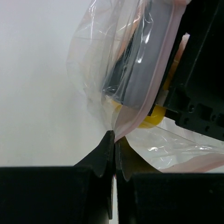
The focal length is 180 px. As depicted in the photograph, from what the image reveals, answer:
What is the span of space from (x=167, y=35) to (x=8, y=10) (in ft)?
1.152

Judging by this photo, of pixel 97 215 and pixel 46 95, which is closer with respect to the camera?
pixel 97 215

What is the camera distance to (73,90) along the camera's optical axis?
0.320 meters

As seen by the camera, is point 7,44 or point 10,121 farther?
point 7,44

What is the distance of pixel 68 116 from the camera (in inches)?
11.58

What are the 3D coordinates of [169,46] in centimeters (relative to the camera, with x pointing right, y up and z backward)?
(3.4, 3.9, -10.8)

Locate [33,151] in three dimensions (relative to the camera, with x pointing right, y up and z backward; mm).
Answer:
(-106, -54, -248)

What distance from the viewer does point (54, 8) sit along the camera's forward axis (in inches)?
15.43

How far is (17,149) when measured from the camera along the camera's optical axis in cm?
24.0

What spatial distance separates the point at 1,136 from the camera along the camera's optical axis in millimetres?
238

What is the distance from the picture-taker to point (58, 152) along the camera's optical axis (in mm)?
262

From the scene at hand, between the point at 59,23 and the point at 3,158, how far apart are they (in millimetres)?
287

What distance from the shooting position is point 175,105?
0.384 ft

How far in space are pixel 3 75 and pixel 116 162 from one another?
26.5 centimetres

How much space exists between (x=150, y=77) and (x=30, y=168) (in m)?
0.098

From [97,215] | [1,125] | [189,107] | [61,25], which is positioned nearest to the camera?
[97,215]

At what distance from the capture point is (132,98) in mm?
127
